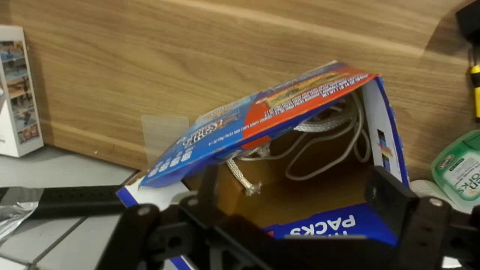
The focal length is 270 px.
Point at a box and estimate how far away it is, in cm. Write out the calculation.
Location: (20, 132)
Edge pixels: (21, 28), (21, 155)
Span in the image = 155 - 28 = 127 px
Actual span: about 23.9 cm
Distance = focal length * actual span / span in the image = 270 * 23.9 / 127 = 50.8 cm
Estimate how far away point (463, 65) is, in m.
0.39
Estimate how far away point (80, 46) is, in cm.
49.0
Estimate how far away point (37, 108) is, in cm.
55.7
